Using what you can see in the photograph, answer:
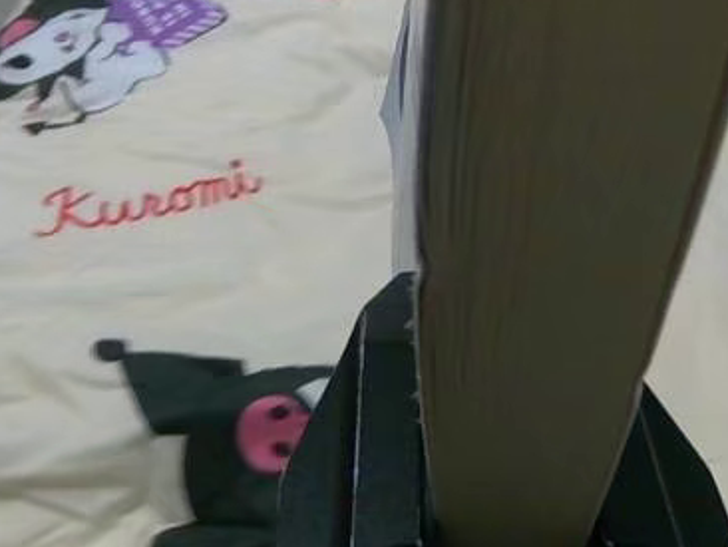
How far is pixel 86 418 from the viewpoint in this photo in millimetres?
450

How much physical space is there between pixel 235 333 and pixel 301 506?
425mm

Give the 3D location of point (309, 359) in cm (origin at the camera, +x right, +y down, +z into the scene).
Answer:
(-3.0, 4.9, 48.0)

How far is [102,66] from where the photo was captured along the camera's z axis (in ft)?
2.075

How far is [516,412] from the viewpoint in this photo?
61mm

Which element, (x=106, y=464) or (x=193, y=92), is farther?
(x=193, y=92)

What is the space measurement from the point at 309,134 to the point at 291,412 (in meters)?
0.230

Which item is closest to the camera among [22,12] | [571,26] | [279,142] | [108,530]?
[571,26]

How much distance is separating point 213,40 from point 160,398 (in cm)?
31.7

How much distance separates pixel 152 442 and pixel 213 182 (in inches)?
7.58

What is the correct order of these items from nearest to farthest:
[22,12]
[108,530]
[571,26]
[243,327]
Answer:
[571,26]
[108,530]
[243,327]
[22,12]

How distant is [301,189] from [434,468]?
1.664ft

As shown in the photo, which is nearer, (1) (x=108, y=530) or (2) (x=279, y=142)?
(1) (x=108, y=530)

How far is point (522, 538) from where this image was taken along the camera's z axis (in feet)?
0.221

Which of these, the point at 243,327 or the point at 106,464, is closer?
the point at 106,464

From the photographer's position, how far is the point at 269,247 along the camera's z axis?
0.532 m

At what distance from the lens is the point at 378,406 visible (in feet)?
0.253

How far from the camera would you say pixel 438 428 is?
2.46 inches

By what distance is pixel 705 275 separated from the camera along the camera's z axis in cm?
53.6

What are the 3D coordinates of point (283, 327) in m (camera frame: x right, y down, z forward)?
(-0.046, 0.032, 0.494)

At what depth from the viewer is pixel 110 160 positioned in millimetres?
574

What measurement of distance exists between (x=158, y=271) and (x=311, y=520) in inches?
18.24

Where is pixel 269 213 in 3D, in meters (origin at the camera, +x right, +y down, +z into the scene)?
(-0.062, -0.039, 0.549)
